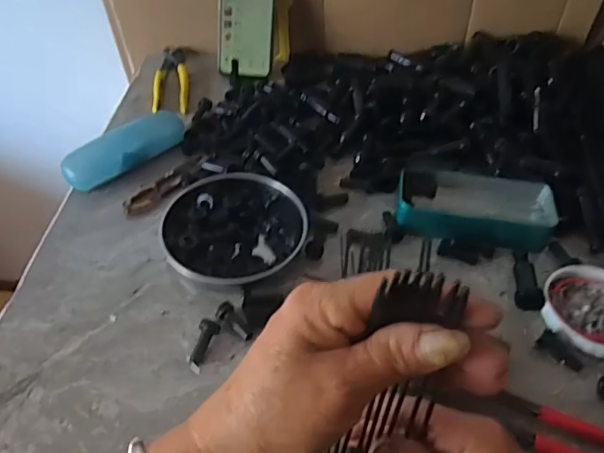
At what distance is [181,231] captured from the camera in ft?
1.646

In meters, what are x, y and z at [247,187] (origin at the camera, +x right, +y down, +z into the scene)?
(-0.057, -0.041, 0.534)

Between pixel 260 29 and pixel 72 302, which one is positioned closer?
pixel 72 302

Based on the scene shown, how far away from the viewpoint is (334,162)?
2.008ft

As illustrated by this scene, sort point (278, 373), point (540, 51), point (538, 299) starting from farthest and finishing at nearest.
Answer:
point (540, 51) → point (538, 299) → point (278, 373)

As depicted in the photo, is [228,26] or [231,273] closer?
[231,273]

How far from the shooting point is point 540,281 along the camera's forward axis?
1.603ft

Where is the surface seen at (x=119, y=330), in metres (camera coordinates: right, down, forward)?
(-0.160, 0.091, 0.446)

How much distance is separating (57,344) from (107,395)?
75 millimetres

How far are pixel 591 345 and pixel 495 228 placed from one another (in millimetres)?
138

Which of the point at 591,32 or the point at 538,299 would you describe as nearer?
the point at 538,299

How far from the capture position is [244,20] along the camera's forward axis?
2.389ft

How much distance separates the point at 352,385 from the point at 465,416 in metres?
0.106

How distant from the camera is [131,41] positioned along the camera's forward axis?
81.9 centimetres

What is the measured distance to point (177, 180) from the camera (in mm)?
580

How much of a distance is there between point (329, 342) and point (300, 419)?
34 millimetres

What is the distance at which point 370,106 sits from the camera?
2.108 feet

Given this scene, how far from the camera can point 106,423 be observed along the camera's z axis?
38.3 cm

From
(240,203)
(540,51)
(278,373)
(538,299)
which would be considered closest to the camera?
(278,373)

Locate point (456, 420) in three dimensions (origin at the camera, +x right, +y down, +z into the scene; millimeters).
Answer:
(83, 105, 283)

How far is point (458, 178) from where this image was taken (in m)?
0.571

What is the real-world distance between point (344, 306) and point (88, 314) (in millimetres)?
321

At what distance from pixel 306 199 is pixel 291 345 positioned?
1.151 feet
